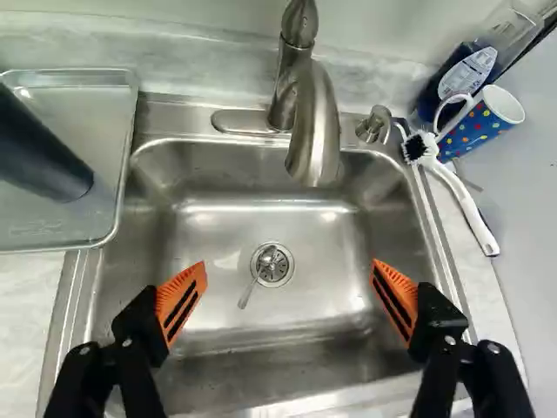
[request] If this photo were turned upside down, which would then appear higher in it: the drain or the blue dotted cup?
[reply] the drain
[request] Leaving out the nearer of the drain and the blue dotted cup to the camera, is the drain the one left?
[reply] yes
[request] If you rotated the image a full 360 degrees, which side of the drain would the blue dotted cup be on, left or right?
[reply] right
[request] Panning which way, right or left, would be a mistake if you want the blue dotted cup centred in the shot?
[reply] left
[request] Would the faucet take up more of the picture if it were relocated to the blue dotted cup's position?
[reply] no
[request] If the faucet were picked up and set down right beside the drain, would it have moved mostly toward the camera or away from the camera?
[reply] away from the camera
